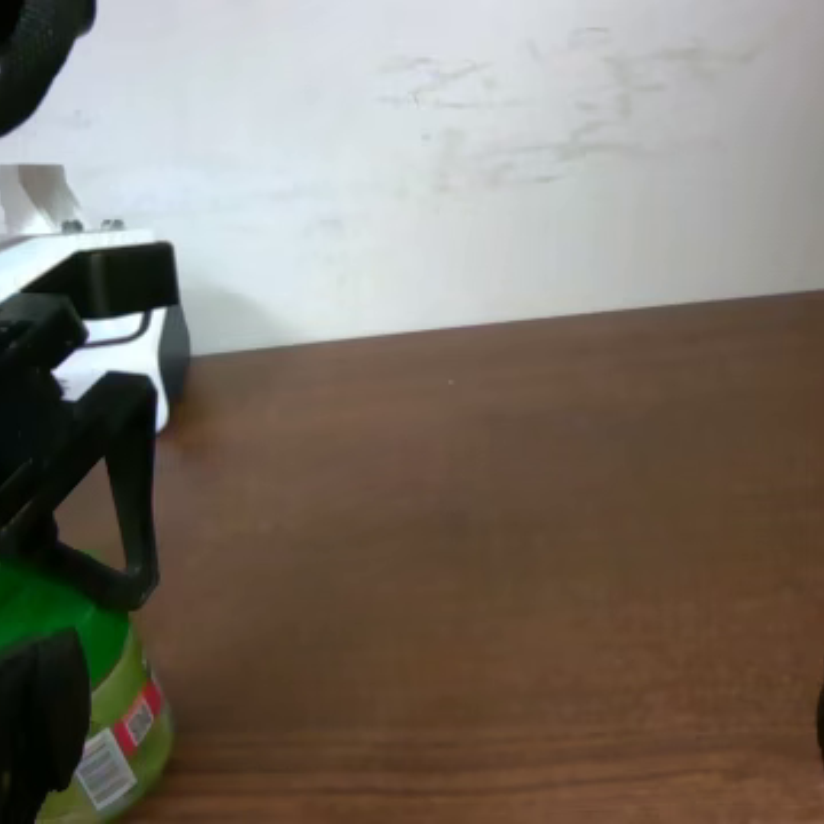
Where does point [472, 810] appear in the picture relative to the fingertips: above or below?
below
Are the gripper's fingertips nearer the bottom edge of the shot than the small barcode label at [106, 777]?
nope
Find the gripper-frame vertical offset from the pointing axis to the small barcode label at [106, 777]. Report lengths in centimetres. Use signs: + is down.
15.0
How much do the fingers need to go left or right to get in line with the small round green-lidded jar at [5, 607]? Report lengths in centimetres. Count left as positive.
14.5
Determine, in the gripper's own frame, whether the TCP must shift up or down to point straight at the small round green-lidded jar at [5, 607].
down
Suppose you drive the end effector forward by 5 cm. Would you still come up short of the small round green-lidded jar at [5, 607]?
yep
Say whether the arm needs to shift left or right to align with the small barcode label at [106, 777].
left
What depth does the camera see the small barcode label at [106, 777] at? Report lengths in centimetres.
25.4
